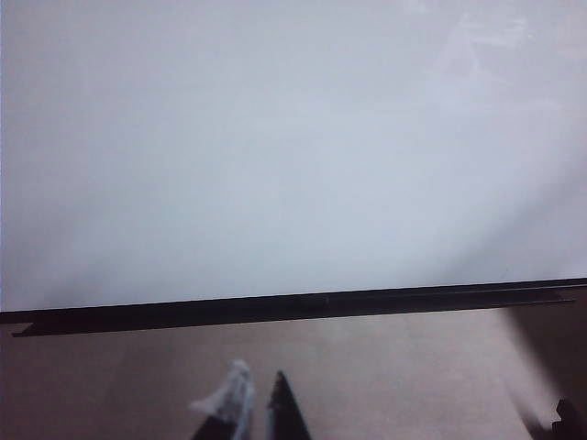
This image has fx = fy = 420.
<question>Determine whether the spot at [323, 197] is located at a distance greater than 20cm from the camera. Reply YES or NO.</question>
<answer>YES.</answer>
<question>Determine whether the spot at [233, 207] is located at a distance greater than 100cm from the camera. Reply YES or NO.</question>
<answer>NO.</answer>
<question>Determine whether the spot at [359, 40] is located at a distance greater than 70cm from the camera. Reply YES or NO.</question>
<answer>NO.</answer>
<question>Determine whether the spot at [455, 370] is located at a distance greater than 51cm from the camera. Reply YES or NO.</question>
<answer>YES.</answer>
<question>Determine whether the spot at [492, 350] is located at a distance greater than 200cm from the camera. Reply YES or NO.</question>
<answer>NO.</answer>
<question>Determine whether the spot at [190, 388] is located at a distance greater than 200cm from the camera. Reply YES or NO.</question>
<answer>NO.</answer>
